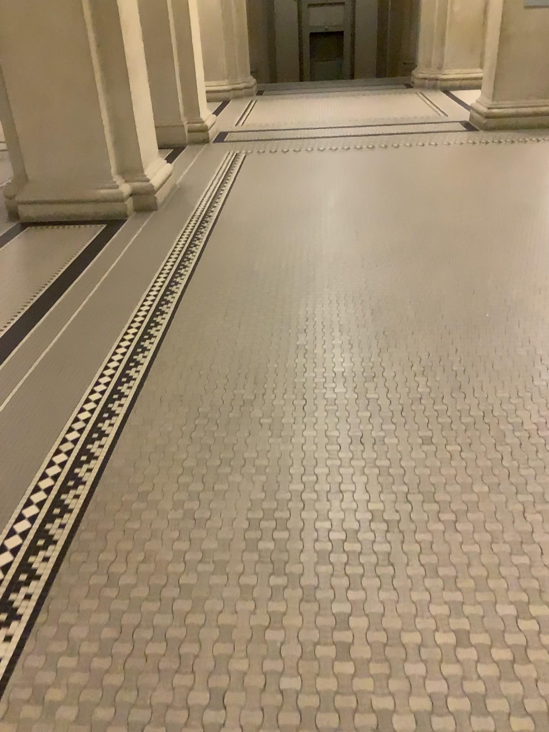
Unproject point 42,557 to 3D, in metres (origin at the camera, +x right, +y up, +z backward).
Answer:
(-0.64, -0.56, -1.70)

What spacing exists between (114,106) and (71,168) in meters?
0.54

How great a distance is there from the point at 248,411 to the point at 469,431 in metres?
0.79

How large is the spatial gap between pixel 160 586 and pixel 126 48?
3.90m

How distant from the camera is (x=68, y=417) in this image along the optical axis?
229cm

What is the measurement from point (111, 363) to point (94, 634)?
4.44 ft

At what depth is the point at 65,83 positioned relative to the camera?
4.13 metres

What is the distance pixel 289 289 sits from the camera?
3252mm

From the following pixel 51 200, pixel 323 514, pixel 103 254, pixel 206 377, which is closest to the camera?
pixel 323 514

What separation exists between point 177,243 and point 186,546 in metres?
2.65

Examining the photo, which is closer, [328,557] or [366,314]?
[328,557]

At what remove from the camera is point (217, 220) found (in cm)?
437

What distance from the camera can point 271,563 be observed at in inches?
64.5

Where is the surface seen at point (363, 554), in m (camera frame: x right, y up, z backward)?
(0.24, -0.53, -1.65)

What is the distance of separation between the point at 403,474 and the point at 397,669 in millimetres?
667

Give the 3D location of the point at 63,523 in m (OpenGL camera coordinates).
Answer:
(-0.63, -0.49, -1.81)

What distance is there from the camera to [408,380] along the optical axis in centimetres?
241

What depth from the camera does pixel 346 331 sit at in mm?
2789

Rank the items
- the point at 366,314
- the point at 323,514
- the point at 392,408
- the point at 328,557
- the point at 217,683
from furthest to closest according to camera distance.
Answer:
1. the point at 366,314
2. the point at 392,408
3. the point at 323,514
4. the point at 328,557
5. the point at 217,683

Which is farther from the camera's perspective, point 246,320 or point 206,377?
point 246,320

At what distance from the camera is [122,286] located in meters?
3.40

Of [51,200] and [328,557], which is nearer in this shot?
[328,557]

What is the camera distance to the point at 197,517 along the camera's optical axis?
180cm
